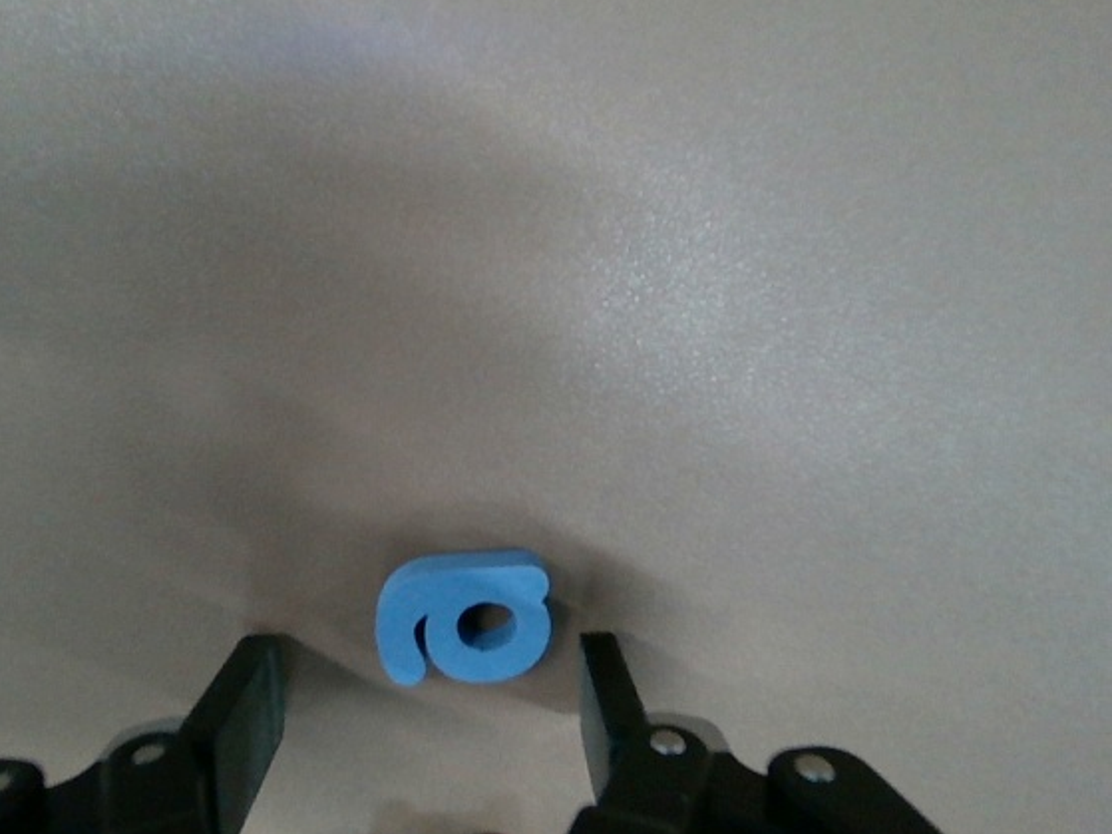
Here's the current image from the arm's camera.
How wide is the small blue letter, for grasping purposes? Tell me briefly.
Roughly 3.2 cm.
What depth would a depth sensor at the camera report for the small blue letter? Tell me briefly.
About 14.2 cm from the camera.
